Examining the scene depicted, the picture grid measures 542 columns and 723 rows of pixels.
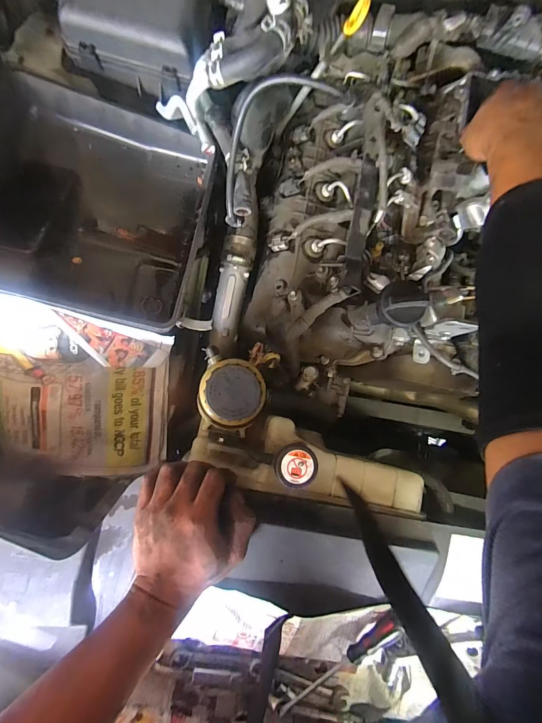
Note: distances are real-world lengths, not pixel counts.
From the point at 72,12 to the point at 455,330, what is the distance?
2.063 ft

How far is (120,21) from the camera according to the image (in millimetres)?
447

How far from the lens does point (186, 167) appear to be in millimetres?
576

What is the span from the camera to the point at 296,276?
1.823ft

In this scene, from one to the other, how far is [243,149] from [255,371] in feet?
1.057

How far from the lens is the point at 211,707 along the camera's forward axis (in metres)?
0.464

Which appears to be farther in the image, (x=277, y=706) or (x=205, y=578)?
(x=277, y=706)

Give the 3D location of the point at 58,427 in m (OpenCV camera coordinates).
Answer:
(-0.340, 0.105, 0.562)

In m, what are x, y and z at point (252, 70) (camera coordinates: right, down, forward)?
(-0.022, -0.345, 0.416)

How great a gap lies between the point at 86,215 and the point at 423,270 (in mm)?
534

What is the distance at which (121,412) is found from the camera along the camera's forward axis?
0.586 metres

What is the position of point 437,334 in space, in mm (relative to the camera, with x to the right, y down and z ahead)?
(216, -35, 454)

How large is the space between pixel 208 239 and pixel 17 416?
0.423 meters

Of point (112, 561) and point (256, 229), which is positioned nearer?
point (112, 561)

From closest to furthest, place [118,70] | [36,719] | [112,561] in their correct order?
1. [36,719]
2. [112,561]
3. [118,70]

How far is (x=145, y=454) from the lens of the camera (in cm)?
62.8

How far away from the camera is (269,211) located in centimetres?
60.3

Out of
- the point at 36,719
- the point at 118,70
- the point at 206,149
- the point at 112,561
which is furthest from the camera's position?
the point at 118,70

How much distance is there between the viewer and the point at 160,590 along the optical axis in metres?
0.350

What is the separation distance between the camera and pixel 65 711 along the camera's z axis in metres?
0.282

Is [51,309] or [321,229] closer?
[51,309]

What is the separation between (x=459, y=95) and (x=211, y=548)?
74.0 centimetres

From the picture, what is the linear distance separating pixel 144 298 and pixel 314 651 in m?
0.555
